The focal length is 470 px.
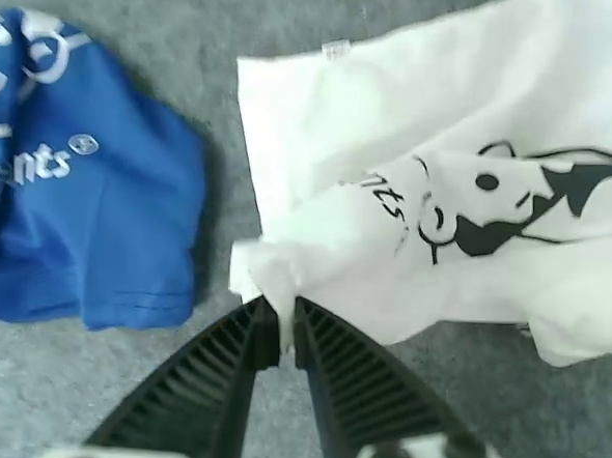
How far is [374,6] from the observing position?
256 mm

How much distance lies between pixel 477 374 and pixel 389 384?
16.8 centimetres

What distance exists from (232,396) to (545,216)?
167 millimetres

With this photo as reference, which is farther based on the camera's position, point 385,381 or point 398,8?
point 398,8

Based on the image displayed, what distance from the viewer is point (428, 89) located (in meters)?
0.24

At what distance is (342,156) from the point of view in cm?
24.7

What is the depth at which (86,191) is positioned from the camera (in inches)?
8.95

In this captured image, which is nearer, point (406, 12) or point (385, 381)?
point (385, 381)

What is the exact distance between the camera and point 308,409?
0.25m

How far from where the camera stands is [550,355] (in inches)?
8.68

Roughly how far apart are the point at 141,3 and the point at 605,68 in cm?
24.8

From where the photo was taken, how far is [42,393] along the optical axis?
0.26 meters

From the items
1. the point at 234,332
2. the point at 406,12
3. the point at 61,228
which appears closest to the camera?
the point at 234,332

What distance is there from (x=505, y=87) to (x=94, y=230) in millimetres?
213

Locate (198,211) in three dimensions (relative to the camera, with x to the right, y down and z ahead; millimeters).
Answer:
(-53, -8, 230)

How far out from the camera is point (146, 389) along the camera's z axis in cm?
9.3

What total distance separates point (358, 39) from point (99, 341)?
0.22 metres

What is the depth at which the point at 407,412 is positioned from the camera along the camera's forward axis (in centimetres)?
8.6

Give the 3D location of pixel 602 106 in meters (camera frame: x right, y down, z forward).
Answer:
(0.142, -0.059, 0.224)

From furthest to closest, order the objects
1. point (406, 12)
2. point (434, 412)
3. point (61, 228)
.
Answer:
point (406, 12) → point (61, 228) → point (434, 412)

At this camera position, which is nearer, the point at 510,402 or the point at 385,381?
the point at 385,381

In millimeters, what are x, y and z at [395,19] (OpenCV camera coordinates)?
(48, -113, 254)

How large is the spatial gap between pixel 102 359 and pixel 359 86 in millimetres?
203
